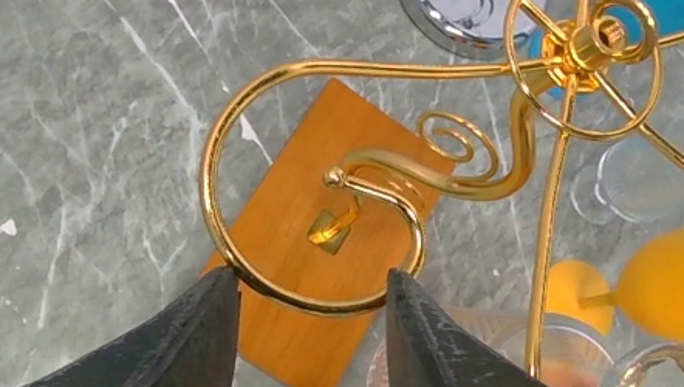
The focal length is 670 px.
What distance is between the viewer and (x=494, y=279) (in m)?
0.540

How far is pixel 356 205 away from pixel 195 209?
0.116 m

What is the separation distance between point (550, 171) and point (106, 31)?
0.327m

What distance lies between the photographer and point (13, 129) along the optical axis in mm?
452

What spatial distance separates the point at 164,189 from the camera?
1.555 feet

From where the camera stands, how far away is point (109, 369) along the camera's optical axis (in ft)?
0.286

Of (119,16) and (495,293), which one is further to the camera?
(495,293)

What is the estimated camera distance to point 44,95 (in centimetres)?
46.3

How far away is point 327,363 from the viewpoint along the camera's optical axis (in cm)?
46.5

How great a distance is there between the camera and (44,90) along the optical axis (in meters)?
0.464

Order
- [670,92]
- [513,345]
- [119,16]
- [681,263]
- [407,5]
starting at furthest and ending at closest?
[670,92] → [407,5] → [513,345] → [119,16] → [681,263]

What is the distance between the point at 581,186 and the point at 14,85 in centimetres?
46.0

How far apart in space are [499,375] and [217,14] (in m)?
0.476

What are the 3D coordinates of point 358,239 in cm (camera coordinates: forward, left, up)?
(49.2, -1.2, -3.4)

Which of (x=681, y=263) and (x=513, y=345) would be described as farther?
(x=513, y=345)

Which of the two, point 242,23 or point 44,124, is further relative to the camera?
point 242,23

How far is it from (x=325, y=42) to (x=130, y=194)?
0.646ft

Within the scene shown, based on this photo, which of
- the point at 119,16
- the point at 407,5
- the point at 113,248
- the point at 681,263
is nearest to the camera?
the point at 681,263

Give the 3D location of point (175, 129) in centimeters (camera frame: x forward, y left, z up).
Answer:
(48.7, 12.1, 4.7)

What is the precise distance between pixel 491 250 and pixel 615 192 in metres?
0.141

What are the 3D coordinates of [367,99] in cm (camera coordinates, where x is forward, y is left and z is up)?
(54.1, -2.1, 7.5)

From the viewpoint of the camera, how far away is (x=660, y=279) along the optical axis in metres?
0.423

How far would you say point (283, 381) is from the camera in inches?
17.83
